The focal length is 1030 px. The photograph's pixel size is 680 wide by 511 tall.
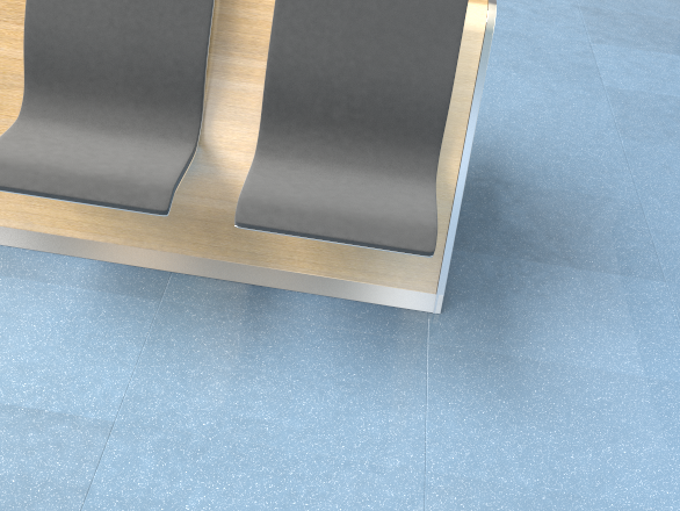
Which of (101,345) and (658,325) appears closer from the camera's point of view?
(101,345)

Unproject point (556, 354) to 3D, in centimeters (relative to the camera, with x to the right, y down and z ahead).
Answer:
(59, 27, 284)

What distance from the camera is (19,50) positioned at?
9.17ft

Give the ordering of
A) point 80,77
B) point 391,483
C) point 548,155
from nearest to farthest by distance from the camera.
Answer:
point 391,483 → point 80,77 → point 548,155

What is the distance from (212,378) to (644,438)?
43.0 inches

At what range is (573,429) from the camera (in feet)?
8.53

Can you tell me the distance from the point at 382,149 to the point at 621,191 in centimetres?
126

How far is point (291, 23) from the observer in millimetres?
2691

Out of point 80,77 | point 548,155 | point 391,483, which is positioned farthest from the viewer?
point 548,155

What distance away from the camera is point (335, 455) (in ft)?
7.89

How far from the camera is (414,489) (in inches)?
92.5

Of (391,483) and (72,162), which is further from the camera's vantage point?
(72,162)

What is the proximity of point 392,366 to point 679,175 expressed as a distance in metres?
1.69

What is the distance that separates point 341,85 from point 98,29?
659 mm

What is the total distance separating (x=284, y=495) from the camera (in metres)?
2.28

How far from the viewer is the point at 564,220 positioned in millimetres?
3464

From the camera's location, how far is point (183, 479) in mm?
2277

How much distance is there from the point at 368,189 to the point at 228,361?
572mm

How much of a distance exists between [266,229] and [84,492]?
0.75 meters

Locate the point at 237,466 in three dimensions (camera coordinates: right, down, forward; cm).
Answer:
(-23, 48, 233)

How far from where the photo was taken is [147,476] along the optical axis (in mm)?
2267

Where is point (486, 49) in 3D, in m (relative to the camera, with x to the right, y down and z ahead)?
(0.39, -0.54, 2.76)

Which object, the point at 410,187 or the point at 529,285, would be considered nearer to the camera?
the point at 410,187
